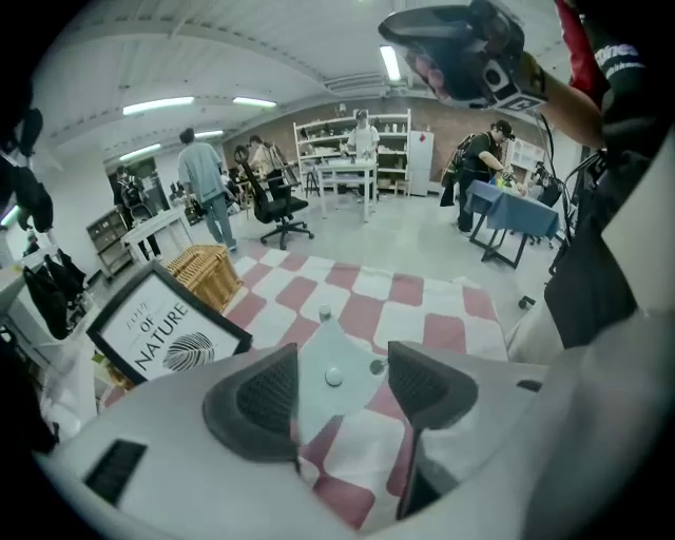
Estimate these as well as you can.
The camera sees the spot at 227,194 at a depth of 166.8 centimeters.
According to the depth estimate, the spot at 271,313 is 27.4 centimeters from the camera.
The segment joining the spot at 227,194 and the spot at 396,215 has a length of 246.5 centimeters.
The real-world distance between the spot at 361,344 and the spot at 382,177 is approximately 426.0 centimeters.
